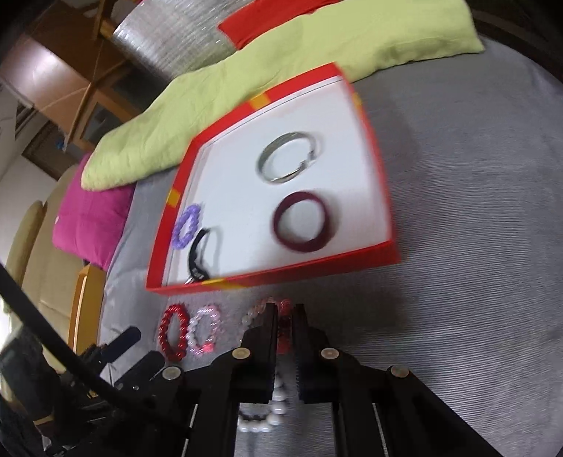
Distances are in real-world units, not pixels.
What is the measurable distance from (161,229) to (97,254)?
14.02 inches

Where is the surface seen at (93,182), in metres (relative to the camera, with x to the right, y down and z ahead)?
(-0.467, -0.130, 0.411)

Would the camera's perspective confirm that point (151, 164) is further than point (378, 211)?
Yes

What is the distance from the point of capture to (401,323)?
0.10 metres

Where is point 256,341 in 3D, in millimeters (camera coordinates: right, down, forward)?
(-10, 47, 85)

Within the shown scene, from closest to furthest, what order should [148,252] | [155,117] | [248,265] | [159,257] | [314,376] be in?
[314,376], [248,265], [159,257], [148,252], [155,117]

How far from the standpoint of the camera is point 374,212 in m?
0.14

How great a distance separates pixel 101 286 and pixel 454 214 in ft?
2.25

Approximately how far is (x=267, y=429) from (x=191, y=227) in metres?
0.22

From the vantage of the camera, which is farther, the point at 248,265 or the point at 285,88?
the point at 285,88

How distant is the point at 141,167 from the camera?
1.233ft

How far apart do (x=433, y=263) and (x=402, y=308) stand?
3.3cm

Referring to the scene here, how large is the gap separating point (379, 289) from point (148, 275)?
24.9 cm

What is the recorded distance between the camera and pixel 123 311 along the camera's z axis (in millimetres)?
299

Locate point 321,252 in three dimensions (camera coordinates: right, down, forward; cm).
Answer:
(2.7, 1.6, 14.9)

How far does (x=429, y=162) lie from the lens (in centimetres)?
13.9

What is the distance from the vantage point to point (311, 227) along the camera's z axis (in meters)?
0.16

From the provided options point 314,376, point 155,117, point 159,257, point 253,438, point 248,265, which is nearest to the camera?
point 314,376

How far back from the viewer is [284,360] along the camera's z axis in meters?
0.13

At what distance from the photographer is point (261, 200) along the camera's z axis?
207 millimetres

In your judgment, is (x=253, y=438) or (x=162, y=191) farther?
(x=162, y=191)

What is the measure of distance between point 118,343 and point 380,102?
376 millimetres

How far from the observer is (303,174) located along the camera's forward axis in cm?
19.3
